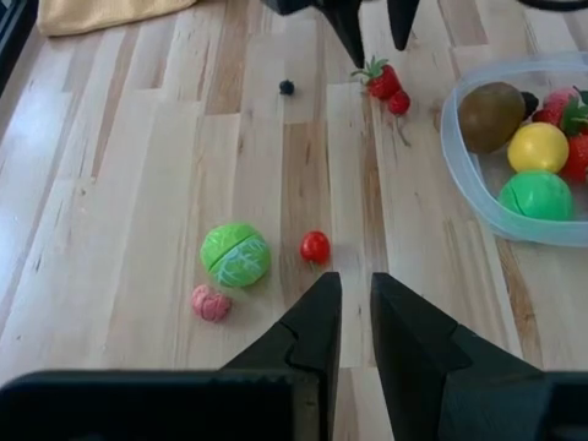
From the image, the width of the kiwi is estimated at 5cm.
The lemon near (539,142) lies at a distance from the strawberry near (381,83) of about 15cm.
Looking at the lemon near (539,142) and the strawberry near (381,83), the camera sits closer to the lemon.
